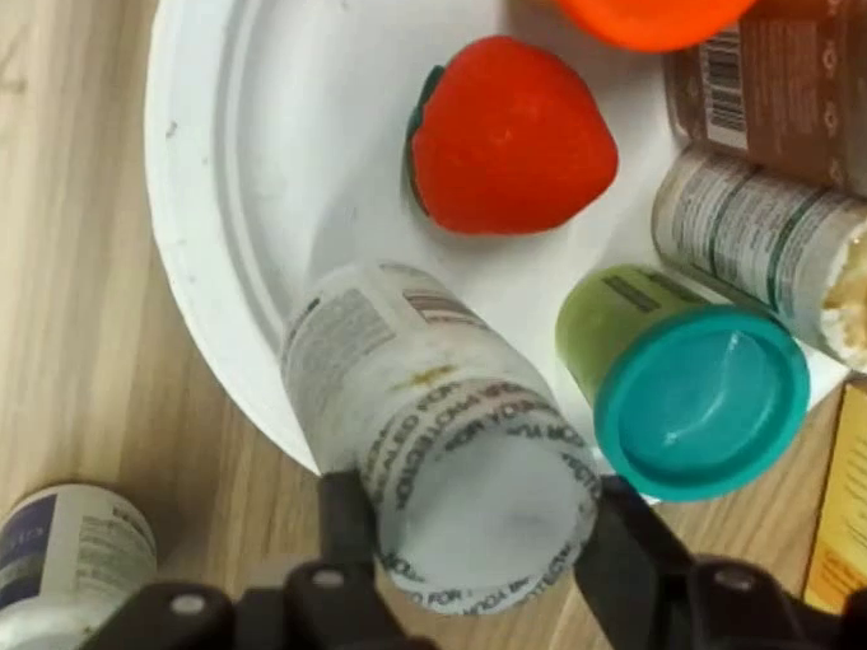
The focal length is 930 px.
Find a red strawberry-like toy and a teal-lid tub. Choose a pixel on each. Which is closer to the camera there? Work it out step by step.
Red strawberry-like toy: at (513, 141), depth ~ 20.0 cm
Teal-lid tub: at (698, 394), depth ~ 22.9 cm
Depths: 20.0 < 22.9
Closer to the camera: red strawberry-like toy
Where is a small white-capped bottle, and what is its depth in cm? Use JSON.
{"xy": [812, 248], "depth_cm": 19.5}
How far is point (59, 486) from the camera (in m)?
0.27
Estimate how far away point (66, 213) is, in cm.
23.8
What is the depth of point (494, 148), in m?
0.20
